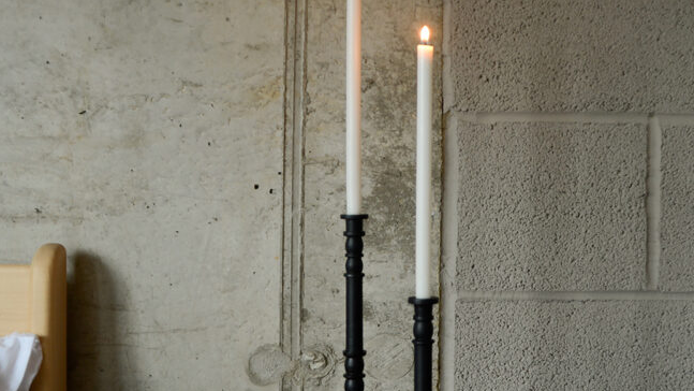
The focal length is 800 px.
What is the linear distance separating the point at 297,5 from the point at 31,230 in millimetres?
565

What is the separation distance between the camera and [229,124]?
4.30 feet

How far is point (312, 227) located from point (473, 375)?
13.8 inches

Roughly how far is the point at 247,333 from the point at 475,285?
0.38 metres

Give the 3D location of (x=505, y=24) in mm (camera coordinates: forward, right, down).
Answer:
(1283, 254, -272)

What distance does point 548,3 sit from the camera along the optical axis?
4.22 ft

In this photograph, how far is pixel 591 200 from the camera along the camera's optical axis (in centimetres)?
127

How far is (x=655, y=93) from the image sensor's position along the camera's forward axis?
128cm

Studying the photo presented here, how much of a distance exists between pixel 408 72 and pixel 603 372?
0.57 meters

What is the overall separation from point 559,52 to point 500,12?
0.11m

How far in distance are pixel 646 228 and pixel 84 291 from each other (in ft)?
3.01

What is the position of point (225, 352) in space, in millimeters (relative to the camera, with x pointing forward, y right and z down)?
(1295, -197, 256)

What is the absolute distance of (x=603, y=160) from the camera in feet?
4.17

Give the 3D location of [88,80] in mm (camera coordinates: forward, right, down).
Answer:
(1323, -418, -185)

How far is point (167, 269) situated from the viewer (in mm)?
1307

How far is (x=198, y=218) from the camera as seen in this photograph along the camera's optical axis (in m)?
1.31

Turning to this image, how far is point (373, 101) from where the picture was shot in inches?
51.3

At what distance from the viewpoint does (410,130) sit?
4.26 feet
